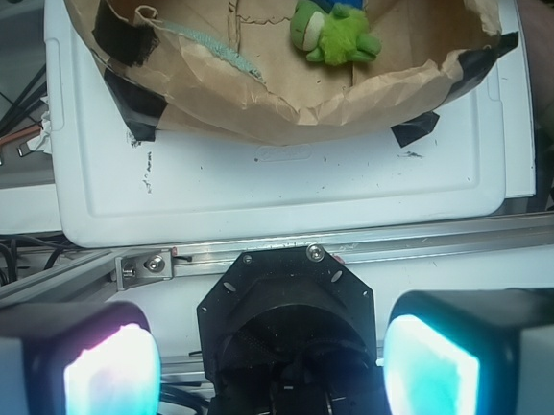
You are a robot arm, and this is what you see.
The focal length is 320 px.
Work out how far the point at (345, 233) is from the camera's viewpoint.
0.312 metres
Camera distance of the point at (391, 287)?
0.318 metres
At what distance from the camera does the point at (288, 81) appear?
0.293 metres
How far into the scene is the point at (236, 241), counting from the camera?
0.308 metres
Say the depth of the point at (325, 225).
0.311 metres
